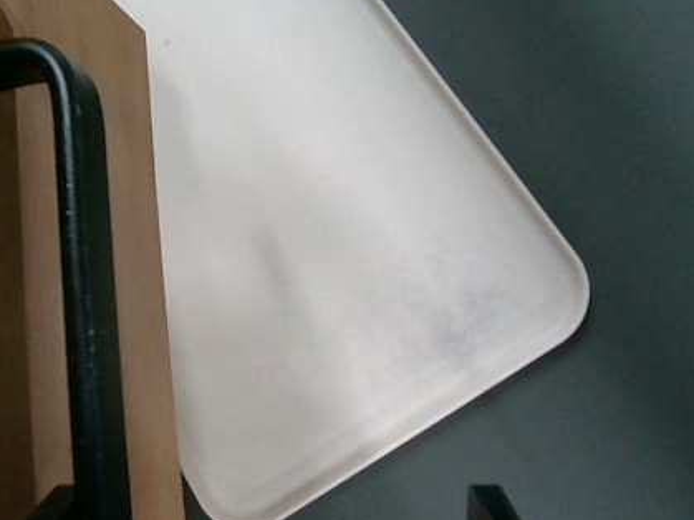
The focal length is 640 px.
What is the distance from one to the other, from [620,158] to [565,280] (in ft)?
0.252

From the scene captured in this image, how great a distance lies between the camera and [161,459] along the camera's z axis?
0.693ft

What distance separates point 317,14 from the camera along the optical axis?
42.4cm

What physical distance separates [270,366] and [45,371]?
23.9cm

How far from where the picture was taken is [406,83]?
40.6 centimetres

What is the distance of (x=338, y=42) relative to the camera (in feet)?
1.373

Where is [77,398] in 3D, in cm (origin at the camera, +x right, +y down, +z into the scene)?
(-5.9, 3.0, 13.5)

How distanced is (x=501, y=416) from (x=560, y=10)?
0.243m

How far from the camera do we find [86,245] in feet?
0.477

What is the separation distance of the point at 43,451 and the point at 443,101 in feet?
1.021

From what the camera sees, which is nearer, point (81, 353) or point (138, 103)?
point (81, 353)

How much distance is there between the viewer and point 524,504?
1.192 ft

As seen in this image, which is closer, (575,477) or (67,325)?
(67,325)

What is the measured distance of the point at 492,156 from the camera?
384mm

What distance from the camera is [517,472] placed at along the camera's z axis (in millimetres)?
366

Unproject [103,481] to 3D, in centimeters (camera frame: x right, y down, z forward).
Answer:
(-5.2, 4.8, 13.3)

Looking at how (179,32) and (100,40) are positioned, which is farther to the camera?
(179,32)

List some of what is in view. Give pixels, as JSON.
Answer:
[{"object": "black wire handle", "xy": [91, 343]}]
